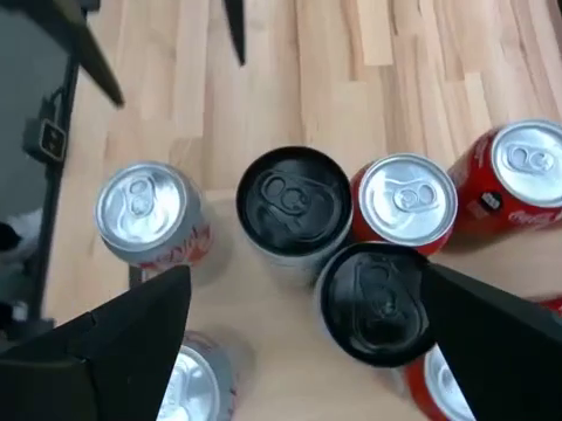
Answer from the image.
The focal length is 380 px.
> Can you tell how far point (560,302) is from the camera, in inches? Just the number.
8.2
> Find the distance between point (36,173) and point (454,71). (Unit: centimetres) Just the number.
149.7
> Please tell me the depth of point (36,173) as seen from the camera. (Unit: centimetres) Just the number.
144.5
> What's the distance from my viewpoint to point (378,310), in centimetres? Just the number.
16.4
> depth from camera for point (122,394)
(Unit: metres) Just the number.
0.068
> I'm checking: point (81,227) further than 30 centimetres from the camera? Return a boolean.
true
